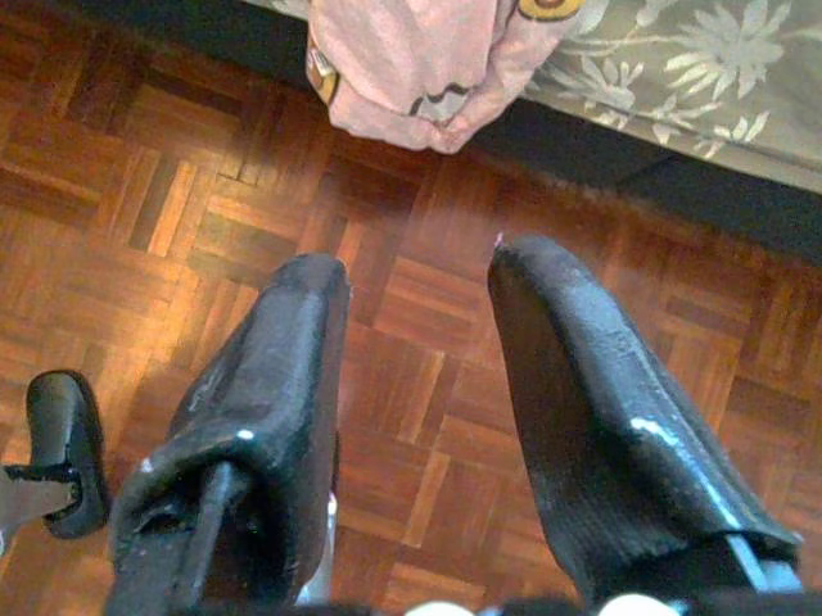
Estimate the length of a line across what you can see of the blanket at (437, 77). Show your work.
Actual span ≈ 20.0 cm
Endpoints: (308, 77), (531, 77)
Apparent span = 531 − 308 = 223 px
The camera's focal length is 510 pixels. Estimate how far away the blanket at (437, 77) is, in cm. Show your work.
Distance from the camera = focal length × actual span ÷ apparent span = 510 × 20.0 ÷ 223 = 45.7 cm
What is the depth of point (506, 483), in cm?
72.5
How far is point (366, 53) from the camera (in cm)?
41.7
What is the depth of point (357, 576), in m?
0.699
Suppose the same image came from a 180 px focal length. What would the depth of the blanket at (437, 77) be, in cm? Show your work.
Distance from the camera = focal length × actual span ÷ apparent span = 180 × 20.0 ÷ 223 = 16.1 cm
